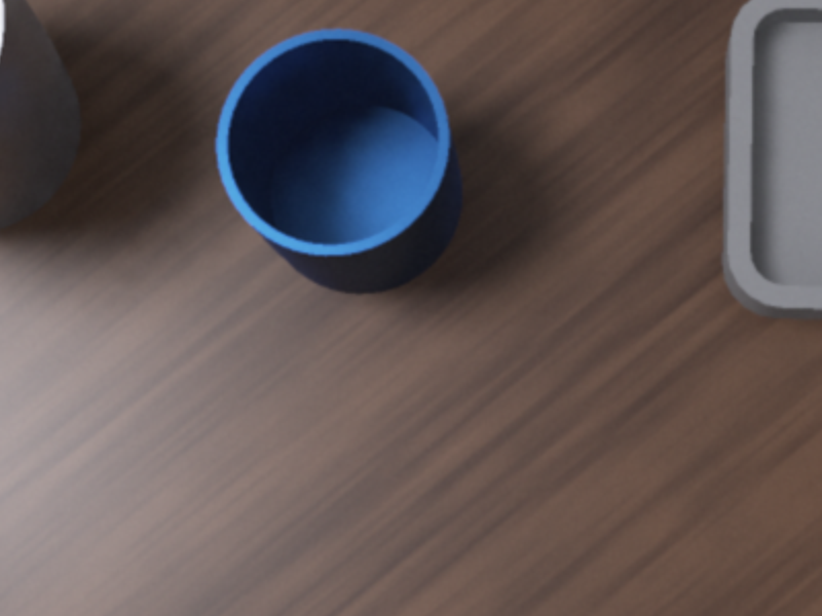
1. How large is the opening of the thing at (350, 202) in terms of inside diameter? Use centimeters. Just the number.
5.7
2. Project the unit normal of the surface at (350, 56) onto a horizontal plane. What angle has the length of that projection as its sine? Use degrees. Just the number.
90
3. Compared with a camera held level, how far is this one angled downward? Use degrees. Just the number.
79
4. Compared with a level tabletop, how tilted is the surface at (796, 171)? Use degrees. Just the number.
0
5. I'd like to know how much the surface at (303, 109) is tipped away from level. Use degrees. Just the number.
89
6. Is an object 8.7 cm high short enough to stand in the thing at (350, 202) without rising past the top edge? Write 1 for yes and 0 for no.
0
